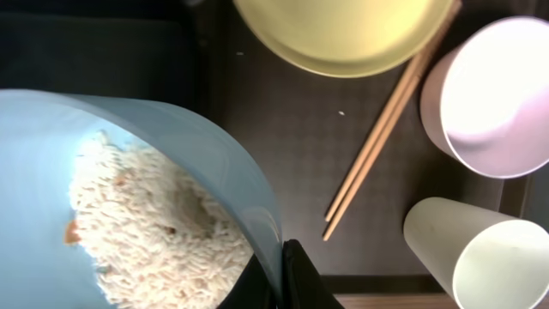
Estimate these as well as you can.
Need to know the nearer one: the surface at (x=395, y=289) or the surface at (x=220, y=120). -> the surface at (x=220, y=120)
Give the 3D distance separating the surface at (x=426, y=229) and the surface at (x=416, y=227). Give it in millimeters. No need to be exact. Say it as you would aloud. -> fifteen millimetres
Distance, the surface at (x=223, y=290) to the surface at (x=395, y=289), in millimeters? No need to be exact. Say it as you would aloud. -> two hundred thirty-four millimetres
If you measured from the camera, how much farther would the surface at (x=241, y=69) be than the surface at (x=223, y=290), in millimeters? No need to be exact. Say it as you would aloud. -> one hundred twenty-three millimetres
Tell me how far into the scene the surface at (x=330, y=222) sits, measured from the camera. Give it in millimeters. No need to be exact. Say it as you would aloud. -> two hundred sixty millimetres
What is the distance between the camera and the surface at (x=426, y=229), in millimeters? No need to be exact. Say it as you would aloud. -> two hundred thirty-one millimetres
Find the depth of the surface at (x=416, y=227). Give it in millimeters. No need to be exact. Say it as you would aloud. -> two hundred forty-six millimetres
